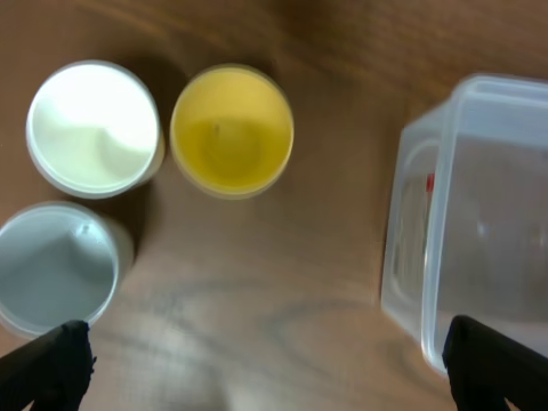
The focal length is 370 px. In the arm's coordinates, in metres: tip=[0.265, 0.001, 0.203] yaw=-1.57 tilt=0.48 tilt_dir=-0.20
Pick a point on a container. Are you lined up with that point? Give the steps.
Container: pixel (521, 255)
Spot straight below the gripper: (232, 250)
Error right in the image ≈ 0.261 m
Error up in the image ≈ -0.005 m
Image right, in the arm's axes = (cos(yaw), sin(yaw)) = (cos(-1.57), sin(-1.57)) = (0.001, -1.000)
Image up, in the arm's axes = (-sin(yaw), cos(yaw)) = (1.000, 0.001)
Move = error right * image right + error up * image up = 0.261 * (0.001, -1.000) + (-0.005) * (1.000, 0.001) = (-0.005, -0.261) m
New position = tip + move = (0.265, 0.001) + (-0.005, -0.261) = (0.260, -0.260) m
Distance to move = sqrt((-0.005)^2 + (-0.261)^2) = 0.261 m
Lined up (within 0.02 m)? 0.261 >= 0.02, so no
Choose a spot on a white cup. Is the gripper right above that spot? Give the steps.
White cup: pixel (94, 130)
Spot straight below the gripper: (232, 250)
Error right in the image ≈ -0.110 m
Error up in the image ≈ 0.095 m
Image right, in the arm's axes = (cos(yaw), sin(yaw)) = (cos(-1.57), sin(-1.57)) = (0.001, -1.000)
Image up, in the arm's axes = (-sin(yaw), cos(yaw)) = (1.000, 0.001)
Move = error right * image right + error up * image up = -0.110 * (0.001, -1.000) + 0.095 * (1.000, 0.001) = (0.095, 0.110) m
New position = tip + move = (0.265, 0.001) + (0.095, 0.110) = (0.360, 0.111) m
Distance to move = sqrt(0.095^2 + 0.110^2) = 0.145 m
Lined up (within 0.02 m)? 0.145 >= 0.02, so no
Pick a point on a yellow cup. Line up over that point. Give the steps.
Yellow cup: pixel (231, 136)
Spot straight below the gripper: (232, 250)
Error right in the image ≈ -0.002 m
Error up in the image ≈ 0.095 m
Image right, in the arm's axes = (cos(yaw), sin(yaw)) = (cos(-1.57), sin(-1.57)) = (0.001, -1.000)
Image up, in the arm's axes = (-sin(yaw), cos(yaw)) = (1.000, 0.001)
Move = error right * image right + error up * image up = -0.002 * (0.001, -1.000) + 0.095 * (1.000, 0.001) = (0.095, 0.002) m
New position = tip + move = (0.265, 0.001) + (0.095, 0.002) = (0.360, 0.003) m
Distance to move = sqrt(0.095^2 + 0.002^2) = 0.095 m
Lined up before the move (within 0.02 m)? 0.095 >= 0.02, so no
